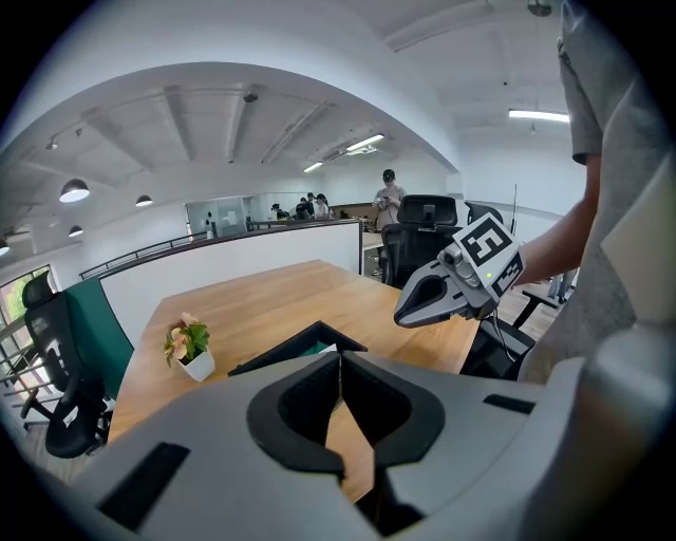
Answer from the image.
Looking at this photo, what's the depth of the spot at pixel <340, 202>? A rough figure will do. Reply in plain English. Seen from the camera, the spot at pixel <340, 202> lies at a depth of 5.3 metres.
How far off is the spot at pixel <374, 309> from whoever took this picture? A rough figure will do. Reply in plain English. The depth of the spot at pixel <374, 309> is 0.5 metres.
From where this photo was taken, how far away is the spot at pixel <293, 130>? A rough figure will do. Reply in plain English. The depth of the spot at pixel <293, 130> is 3.1 metres.
From the camera, how far is the spot at pixel <220, 347>? A rough figure will do. Reply in plain English. The distance between the lens and the spot at pixel <220, 347> is 0.4 metres.
